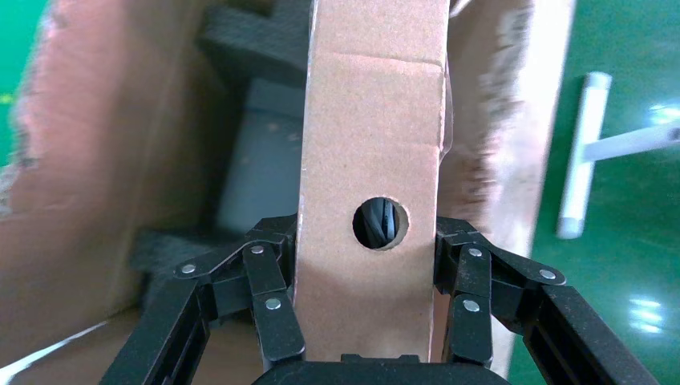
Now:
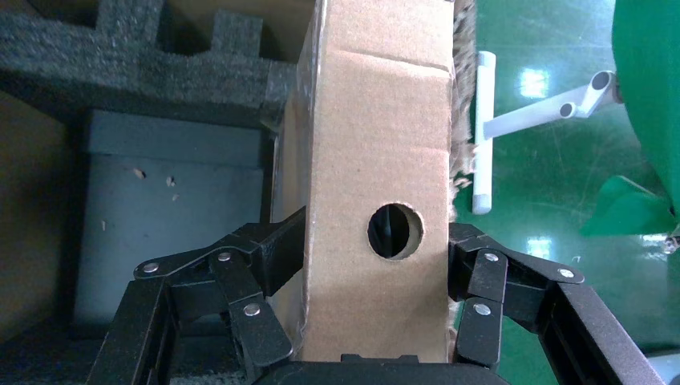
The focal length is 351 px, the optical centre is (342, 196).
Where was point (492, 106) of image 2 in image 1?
[598, 129]
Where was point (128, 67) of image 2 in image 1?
[288, 45]
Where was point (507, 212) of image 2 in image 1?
[599, 242]
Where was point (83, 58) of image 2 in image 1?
[262, 37]
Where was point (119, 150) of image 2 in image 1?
[266, 107]
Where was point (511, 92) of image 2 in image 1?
[624, 116]
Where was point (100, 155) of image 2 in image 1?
[252, 109]
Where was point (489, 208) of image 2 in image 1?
[577, 234]
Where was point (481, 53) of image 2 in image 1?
[593, 74]
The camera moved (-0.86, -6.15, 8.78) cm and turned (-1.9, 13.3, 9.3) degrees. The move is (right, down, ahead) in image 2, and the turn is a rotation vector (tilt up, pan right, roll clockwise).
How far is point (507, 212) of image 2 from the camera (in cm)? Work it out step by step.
Same point in image 1: (599, 242)
Lens distortion: small
Without the rotation = (599, 242) rotated by (1.9, -13.3, -9.3) degrees = (493, 195)
Disparity in y = 195 − 212 = -17 px
Pixels from centre = 195 − 196 = -1 px
Depth = (focal length × move down − pixels from centre × move ahead) ÷ disparity = (351 × (-6.15) − (-1) × 8.78) ÷ (-17) = (-2158.65 − (-8.78)) ÷ (-17) = -2149.87 ÷ (-17) = 126.5 cm
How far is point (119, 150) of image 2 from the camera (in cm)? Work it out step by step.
Same point in image 1: (266, 107)
Lens distortion: small
Without the rotation = (266, 107) rotated by (1.9, -13.3, -9.3) degrees = (157, 108)
Disparity in y = 108 − 150 = -42 px
Pixels from centre = 108 − 196 = -88 px
Depth = (focal length × move down − pixels from centre × move ahead) ÷ disparity = (351 × (-6.15) − (-88) × 8.78) ÷ (-42) = (-2158.65 − (-772.64)) ÷ (-42) = -1386.01 ÷ (-42) = 33.0 cm
